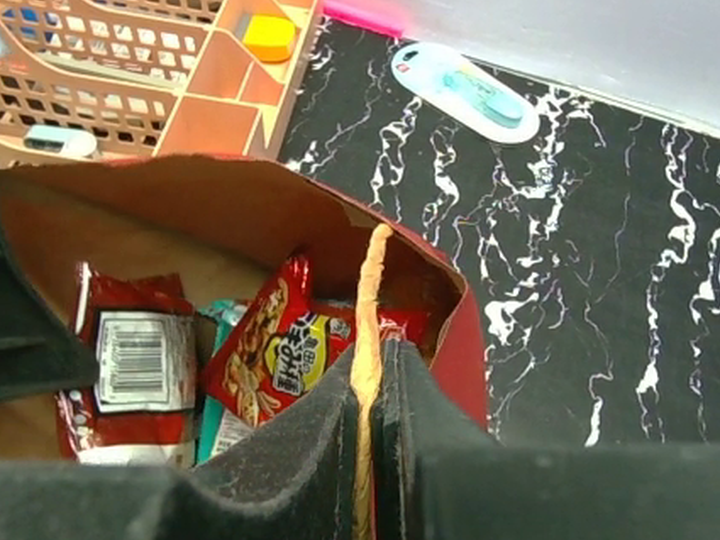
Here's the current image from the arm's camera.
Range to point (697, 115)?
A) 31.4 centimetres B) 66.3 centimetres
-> B)
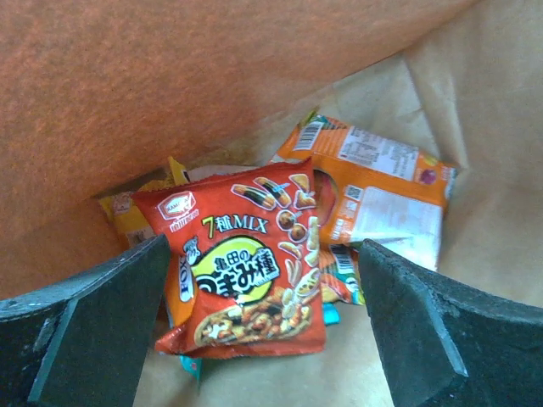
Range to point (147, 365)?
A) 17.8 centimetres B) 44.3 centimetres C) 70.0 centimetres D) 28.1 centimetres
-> D)
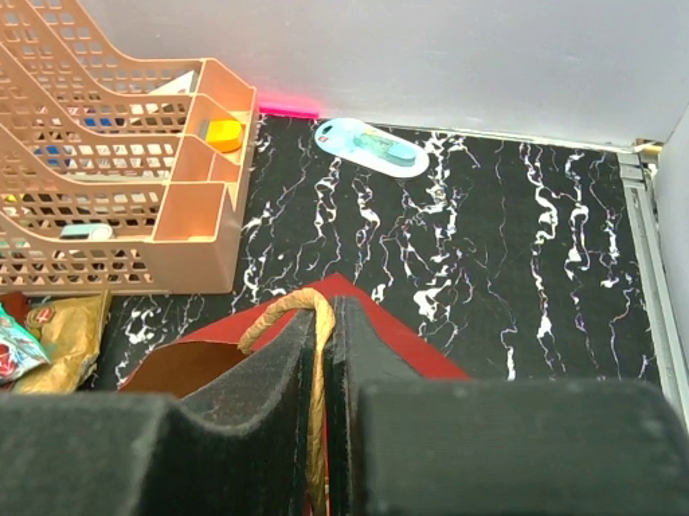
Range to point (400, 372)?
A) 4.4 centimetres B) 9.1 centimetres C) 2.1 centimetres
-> B)
